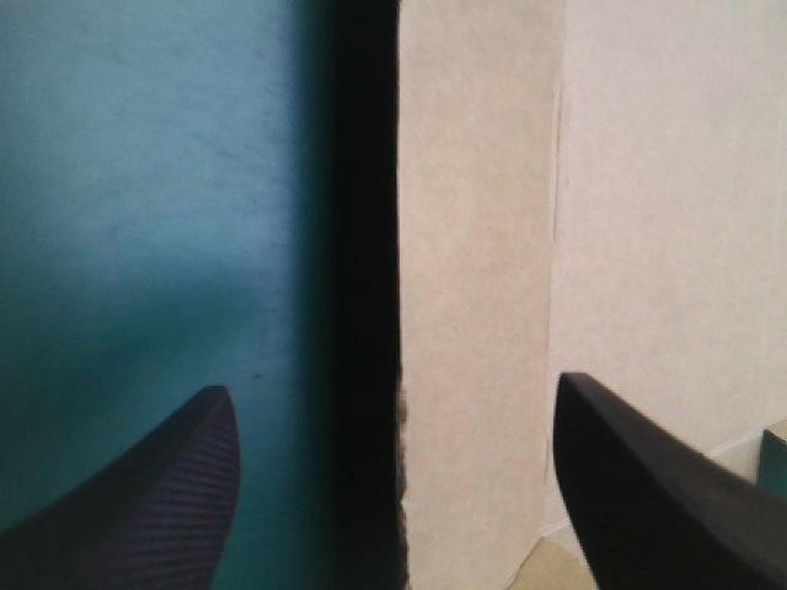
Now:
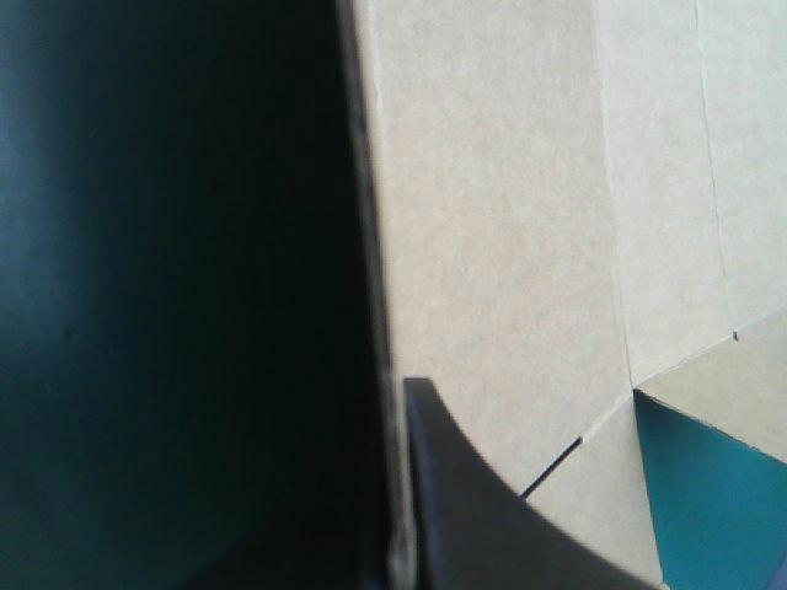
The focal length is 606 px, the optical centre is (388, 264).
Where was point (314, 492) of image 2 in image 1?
on the gripper
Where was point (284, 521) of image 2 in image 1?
on the gripper
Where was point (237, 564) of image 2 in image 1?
on the gripper
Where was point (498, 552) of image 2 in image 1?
on the gripper
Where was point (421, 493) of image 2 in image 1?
on the gripper
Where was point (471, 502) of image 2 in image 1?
on the gripper
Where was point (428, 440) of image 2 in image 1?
on the gripper
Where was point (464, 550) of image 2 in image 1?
on the gripper
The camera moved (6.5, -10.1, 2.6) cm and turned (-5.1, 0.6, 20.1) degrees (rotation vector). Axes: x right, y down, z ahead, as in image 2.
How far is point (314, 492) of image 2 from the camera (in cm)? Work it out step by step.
Match in image 1: it moves with the camera, so can't triangulate
Estimated depth ≈ 7.9 cm
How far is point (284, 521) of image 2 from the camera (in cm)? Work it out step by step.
Match in image 1: it moves with the camera, so can't triangulate
Estimated depth ≈ 7.2 cm
